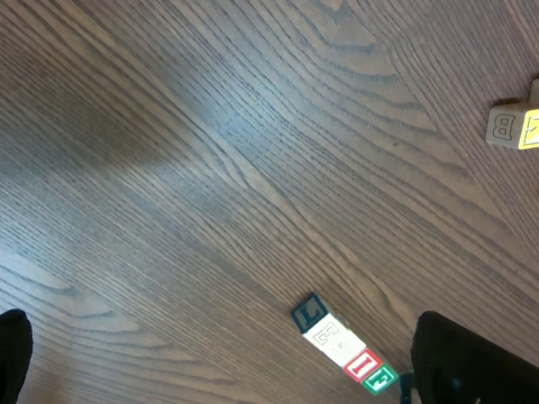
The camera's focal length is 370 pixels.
Input: Which vertical edge of the frame is not the closest one to the yellow-topped cube seen at [521, 122], left or right? Return JSON.
Output: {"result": "left"}
Input: Does hugging the right side of the frame give more or less clearance from the yellow-topped cube seen at [521, 122] than hugging the left side? Return JSON.
Output: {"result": "less"}
